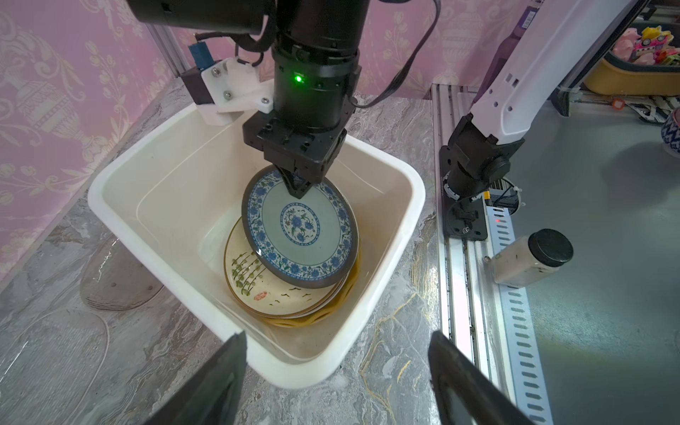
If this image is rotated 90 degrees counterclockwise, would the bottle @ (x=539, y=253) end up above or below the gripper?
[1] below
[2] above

[2] above

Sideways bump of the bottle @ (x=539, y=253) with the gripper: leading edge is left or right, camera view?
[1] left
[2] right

[2] right

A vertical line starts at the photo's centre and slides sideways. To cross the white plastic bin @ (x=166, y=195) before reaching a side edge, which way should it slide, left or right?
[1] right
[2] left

[2] left

